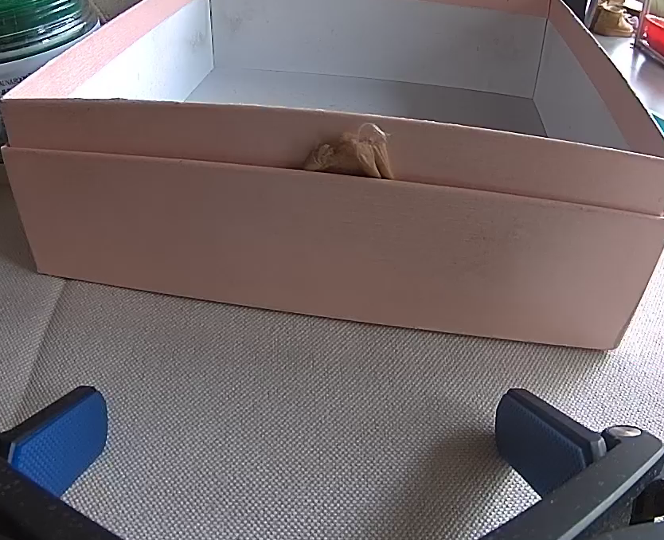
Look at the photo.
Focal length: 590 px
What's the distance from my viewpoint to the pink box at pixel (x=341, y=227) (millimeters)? The depth is 162 mm.
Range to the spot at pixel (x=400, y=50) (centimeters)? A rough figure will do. Around 32 cm.
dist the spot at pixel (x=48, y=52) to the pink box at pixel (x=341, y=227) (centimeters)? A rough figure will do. Approximately 15 cm.
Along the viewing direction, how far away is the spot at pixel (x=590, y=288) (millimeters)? Around 163 mm.
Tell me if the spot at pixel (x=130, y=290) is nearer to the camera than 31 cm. yes
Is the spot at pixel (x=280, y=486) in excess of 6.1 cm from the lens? yes
